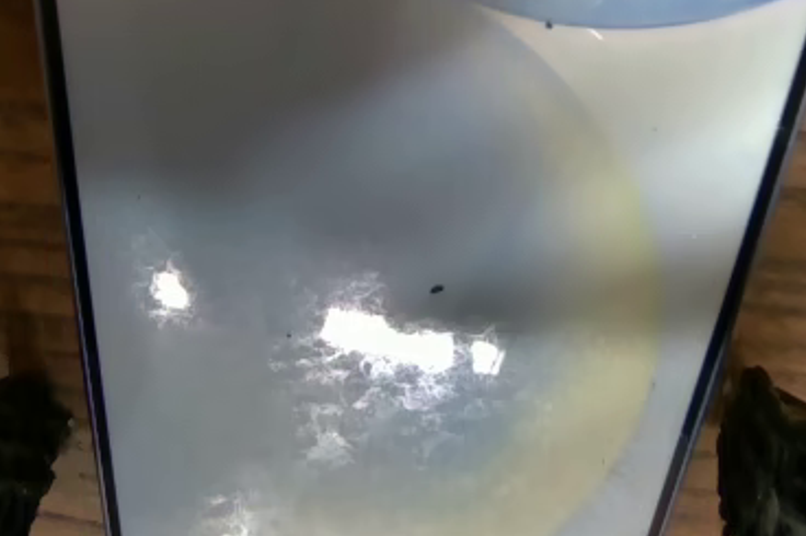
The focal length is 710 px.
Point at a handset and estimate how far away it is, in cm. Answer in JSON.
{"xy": [395, 165], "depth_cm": 7.4}
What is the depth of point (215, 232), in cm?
7.8
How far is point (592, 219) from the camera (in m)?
0.076
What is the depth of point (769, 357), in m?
0.095
